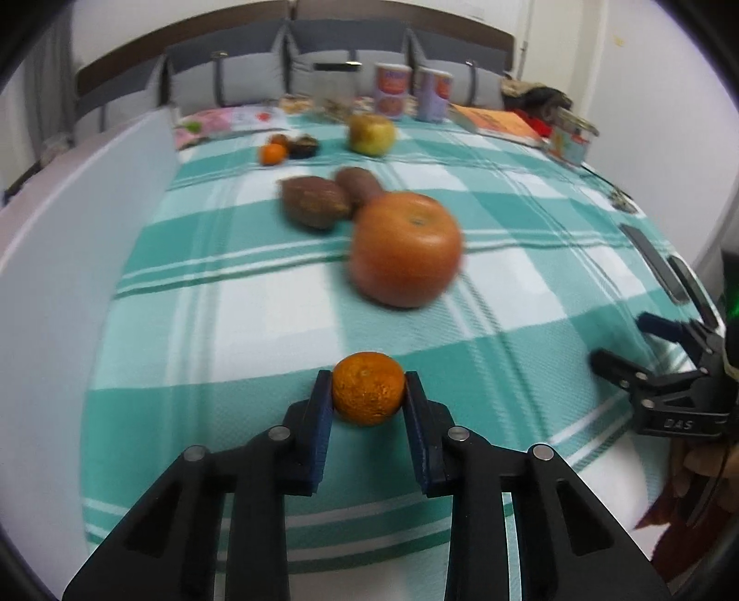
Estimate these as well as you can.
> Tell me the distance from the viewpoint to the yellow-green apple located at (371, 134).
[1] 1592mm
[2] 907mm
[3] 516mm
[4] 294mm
[4]
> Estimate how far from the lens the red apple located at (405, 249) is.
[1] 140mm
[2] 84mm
[1]
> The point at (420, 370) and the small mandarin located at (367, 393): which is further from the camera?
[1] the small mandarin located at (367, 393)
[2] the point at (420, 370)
[2]
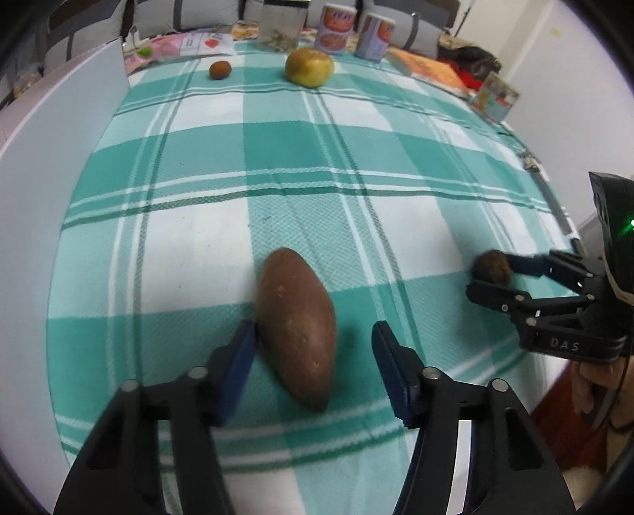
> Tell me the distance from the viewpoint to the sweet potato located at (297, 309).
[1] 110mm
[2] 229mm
[1]
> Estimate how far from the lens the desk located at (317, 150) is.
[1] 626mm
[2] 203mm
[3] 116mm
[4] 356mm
[2]
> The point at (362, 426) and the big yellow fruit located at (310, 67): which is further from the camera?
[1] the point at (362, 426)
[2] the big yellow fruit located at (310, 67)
[2]
